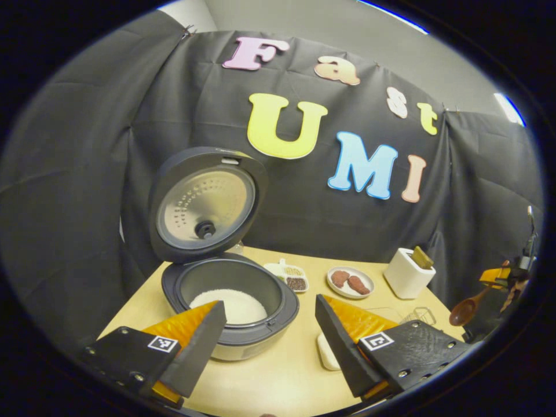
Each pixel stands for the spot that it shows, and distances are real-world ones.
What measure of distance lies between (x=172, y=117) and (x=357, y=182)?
0.967 meters

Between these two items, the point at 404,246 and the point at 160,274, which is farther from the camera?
the point at 404,246

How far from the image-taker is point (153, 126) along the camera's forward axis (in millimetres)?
642

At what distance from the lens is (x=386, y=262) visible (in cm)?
104.4

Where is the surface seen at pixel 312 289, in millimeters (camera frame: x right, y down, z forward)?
(130, 337, 612)

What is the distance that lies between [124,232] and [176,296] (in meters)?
0.760

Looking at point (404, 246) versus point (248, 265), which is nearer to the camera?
point (248, 265)

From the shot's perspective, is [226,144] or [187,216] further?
[226,144]

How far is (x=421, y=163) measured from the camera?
0.890 metres

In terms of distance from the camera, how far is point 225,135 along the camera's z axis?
0.731m

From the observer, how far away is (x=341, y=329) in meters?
0.082

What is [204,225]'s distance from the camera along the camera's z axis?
1.187 feet

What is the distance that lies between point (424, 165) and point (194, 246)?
132.0cm

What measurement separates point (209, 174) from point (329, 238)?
767 mm

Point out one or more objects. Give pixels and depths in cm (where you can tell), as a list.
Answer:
- wire chopstick holder (419,315)
- rice cooker (230,300): 39.2 cm

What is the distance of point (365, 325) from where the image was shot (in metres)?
0.081

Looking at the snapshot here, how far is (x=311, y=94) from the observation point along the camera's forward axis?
2.439ft

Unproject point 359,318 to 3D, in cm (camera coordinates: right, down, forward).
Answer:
(5.4, 8.0, 9.2)
